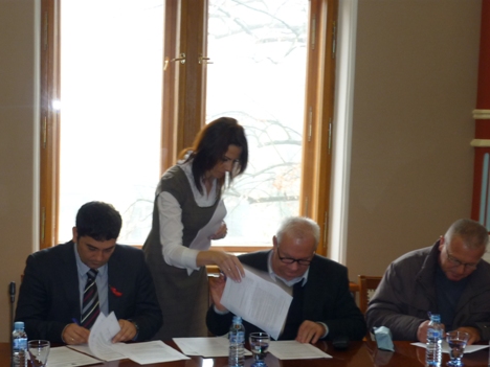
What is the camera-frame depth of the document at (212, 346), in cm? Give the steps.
Edge pixels: (181, 351), (248, 350)
True span across the line of sight ≈ 26.7 cm
Apparent span = √((248 − 181)² + (351 − 350)²) = 67 px
Focal length ≈ 1010 px
Depth = focal length × true span ÷ apparent span = 1010 × 26.7 ÷ 67 = 402.5 cm
